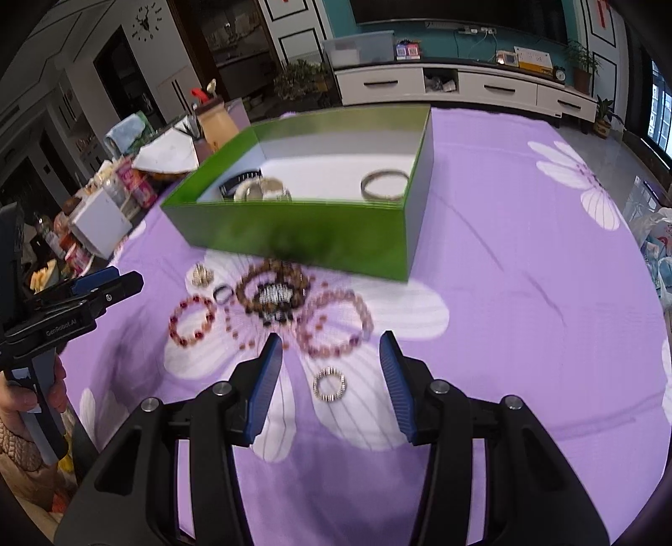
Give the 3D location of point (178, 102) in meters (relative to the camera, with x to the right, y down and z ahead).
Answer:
(-1.703, -1.889, 2.013)

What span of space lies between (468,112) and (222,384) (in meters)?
0.566

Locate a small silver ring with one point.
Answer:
(329, 384)

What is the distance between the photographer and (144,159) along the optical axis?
41.3 cm

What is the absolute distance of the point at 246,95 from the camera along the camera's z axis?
8.685 feet

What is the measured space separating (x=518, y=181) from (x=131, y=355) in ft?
1.608

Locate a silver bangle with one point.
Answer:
[384, 185]

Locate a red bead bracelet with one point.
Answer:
(191,318)

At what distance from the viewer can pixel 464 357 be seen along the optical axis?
0.480 ft

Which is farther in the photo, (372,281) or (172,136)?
(172,136)

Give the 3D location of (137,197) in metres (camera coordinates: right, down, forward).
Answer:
(-0.445, -0.173, 0.447)

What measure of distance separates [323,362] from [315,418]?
1.57 inches

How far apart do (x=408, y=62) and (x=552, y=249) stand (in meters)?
1.724

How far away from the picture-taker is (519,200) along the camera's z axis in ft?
0.712

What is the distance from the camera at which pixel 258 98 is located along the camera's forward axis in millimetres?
2868

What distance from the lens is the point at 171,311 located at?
23.8 cm

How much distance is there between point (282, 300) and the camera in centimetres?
21.2

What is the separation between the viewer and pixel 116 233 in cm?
39.8

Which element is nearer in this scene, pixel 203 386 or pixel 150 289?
pixel 203 386

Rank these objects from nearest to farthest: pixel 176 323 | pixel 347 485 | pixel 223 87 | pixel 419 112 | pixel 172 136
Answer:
pixel 347 485, pixel 176 323, pixel 419 112, pixel 172 136, pixel 223 87

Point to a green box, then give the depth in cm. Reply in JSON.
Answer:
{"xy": [311, 235], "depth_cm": 18.9}

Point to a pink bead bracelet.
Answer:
[334,321]
